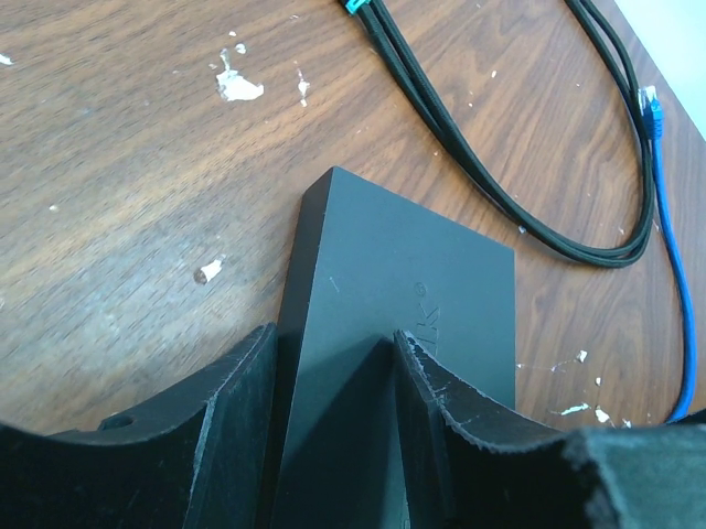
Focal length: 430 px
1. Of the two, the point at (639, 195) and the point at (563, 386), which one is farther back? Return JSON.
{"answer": "point at (639, 195)"}
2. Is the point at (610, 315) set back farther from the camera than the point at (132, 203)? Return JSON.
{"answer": true}
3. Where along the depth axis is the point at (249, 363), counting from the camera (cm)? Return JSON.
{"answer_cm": 10.9}
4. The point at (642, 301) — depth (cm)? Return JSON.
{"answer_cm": 31.2}
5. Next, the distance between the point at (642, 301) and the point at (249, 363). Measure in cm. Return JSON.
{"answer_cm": 31.1}
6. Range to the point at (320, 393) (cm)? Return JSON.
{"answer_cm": 13.3}
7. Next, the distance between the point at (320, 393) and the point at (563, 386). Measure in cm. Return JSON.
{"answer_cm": 16.6}
